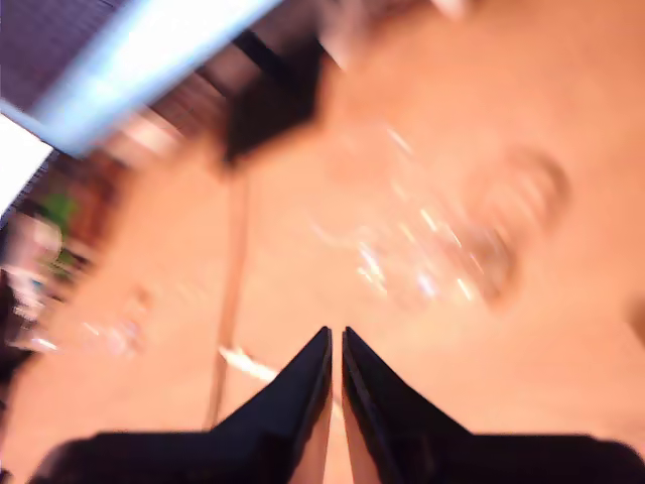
Input: Guess how far the spot at pixel <9, 130> is from the lens. Measure in centimeters.
Output: 67.7 centimeters.
Input: Guess how far the spot at pixel <115, 46> is from the lens. Measure in centimeters.
Output: 48.6 centimeters.
Input: Guess how far the spot at pixel <377, 284> is from the lens. Measure in centimeters.
Output: 34.8 centimeters.
Input: Guess how far the spot at pixel <8, 159> is from the lens. Measure in centimeters.
Output: 70.4 centimeters.
Input: Guess how far the spot at pixel <621, 187> is from the lens. Measure in centimeters.
Output: 26.0 centimeters.
Input: Guess how far the spot at pixel <386, 166> is from the lens. Measure in centimeters.
Output: 39.8 centimeters.
